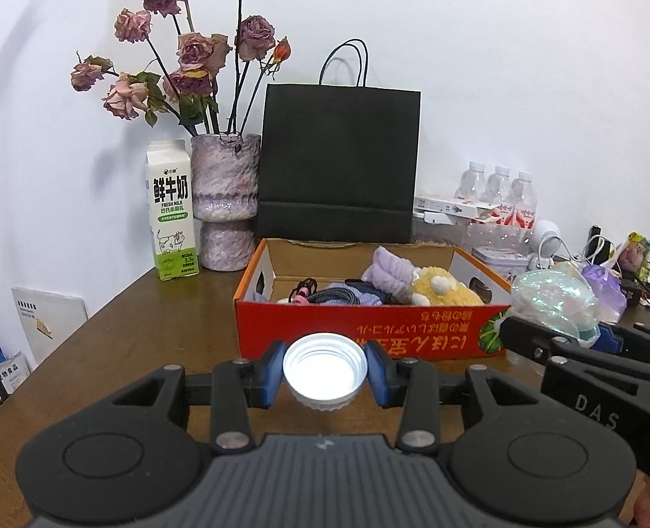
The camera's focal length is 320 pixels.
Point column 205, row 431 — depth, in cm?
roughly 21.9 cm

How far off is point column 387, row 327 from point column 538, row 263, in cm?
roughly 51.1 cm

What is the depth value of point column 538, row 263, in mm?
roughly 595 mm

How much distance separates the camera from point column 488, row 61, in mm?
roughly 515 mm

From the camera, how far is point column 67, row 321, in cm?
roughly 73.3 cm

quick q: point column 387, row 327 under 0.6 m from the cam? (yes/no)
yes

